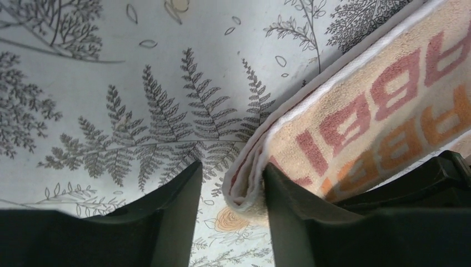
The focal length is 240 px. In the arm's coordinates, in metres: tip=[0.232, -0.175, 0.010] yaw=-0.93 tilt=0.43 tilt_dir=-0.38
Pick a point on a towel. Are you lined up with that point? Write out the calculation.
Towel: pixel (367, 122)
Where the gripper would land: (232, 167)
Offset right in the image ≈ 0.094 m
Offset up in the image ≈ 0.016 m
Image right, in the arm's axes = (cos(yaw), sin(yaw)) = (cos(-0.93), sin(-0.93)) = (0.598, -0.802)
Image up, in the arm's axes = (-sin(yaw), cos(yaw)) = (0.802, 0.598)
Move = offset right · image right + offset up · image up = 0.094 · (0.598, -0.802) + 0.016 · (0.802, 0.598) = (0.069, -0.066) m
New position = tip + move = (0.232, -0.175) + (0.069, -0.066) = (0.301, -0.241) m
Length of the move = √(0.069² + (-0.066)²) = 0.095 m
Lined up (within 0.02 m)? 0.095 ≥ 0.02, so no
